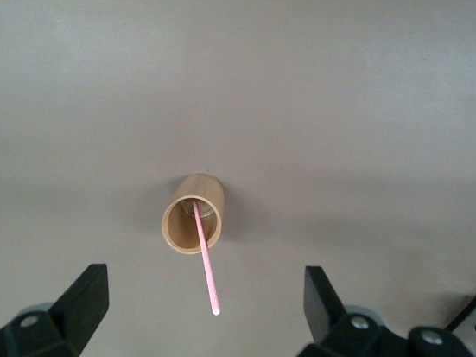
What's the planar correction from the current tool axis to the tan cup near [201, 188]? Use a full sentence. To center the tan cup near [201, 188] on the tool axis, the gripper moves 2.9 cm to the left and 2.9 cm down.
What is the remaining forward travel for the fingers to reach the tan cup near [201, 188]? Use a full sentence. The remaining forward travel before the fingers are even with the tan cup near [201, 188] is 31.0 cm.
